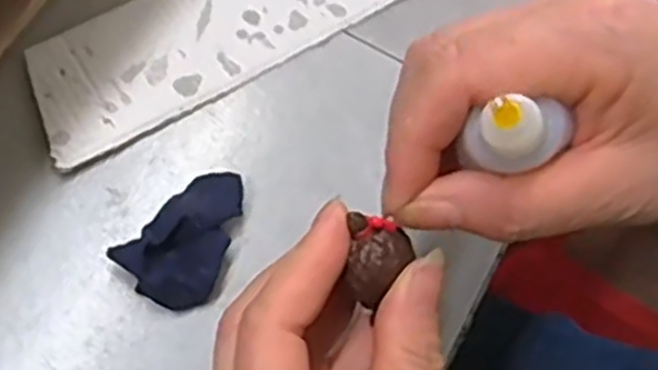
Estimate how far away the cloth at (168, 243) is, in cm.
29.3
